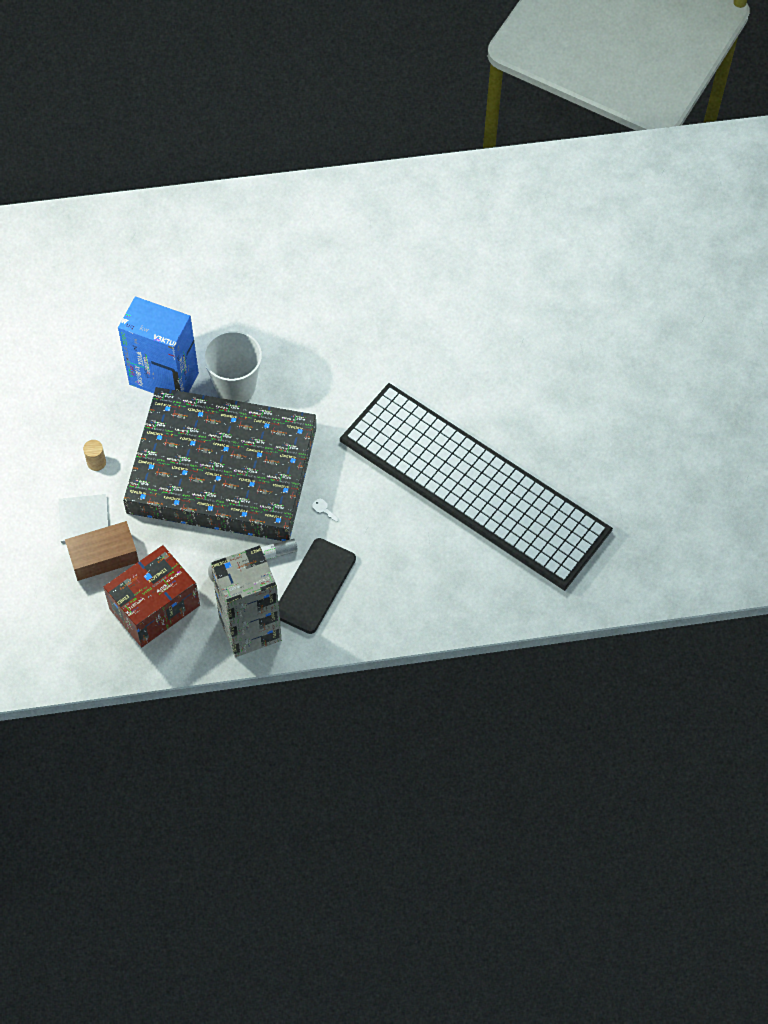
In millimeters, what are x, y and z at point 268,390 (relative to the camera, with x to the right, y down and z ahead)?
(-186, -196, 3105)

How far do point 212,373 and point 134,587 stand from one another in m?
0.377

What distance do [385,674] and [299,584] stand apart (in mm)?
974

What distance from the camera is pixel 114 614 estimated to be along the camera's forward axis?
2913 millimetres

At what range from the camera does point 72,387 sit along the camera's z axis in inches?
122.17

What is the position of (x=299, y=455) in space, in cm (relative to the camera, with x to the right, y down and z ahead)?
(-13.1, -8.8, 299.9)

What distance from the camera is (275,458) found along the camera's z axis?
2996mm

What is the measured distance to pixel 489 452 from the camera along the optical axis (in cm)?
304.1

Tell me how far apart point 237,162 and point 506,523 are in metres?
1.779

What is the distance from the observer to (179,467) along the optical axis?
2986mm

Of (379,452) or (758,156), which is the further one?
(758,156)

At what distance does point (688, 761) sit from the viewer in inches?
149.60

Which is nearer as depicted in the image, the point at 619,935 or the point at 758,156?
the point at 758,156

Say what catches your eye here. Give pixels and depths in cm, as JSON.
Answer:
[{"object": "block", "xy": [102, 550], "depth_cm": 292.4}, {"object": "cup", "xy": [233, 364], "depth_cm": 310.6}]

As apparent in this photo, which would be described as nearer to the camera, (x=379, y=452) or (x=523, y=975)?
(x=379, y=452)

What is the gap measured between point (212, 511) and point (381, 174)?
726 mm

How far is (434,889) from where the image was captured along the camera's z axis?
3675 mm

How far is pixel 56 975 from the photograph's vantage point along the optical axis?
3591 millimetres
